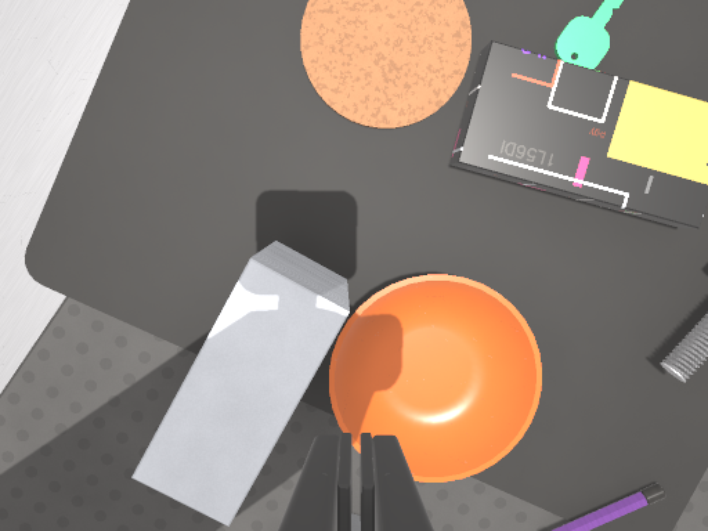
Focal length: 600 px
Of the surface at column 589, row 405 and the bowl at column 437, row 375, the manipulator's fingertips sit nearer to the bowl at column 437, row 375.
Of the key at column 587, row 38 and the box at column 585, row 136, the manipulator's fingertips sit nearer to the box.
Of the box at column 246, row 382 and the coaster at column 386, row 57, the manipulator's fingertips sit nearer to the box.
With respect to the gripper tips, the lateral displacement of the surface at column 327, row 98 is 0.016 m to the left.
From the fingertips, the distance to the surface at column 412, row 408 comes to 0.223 m.
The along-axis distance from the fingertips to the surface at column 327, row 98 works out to 0.210 m.
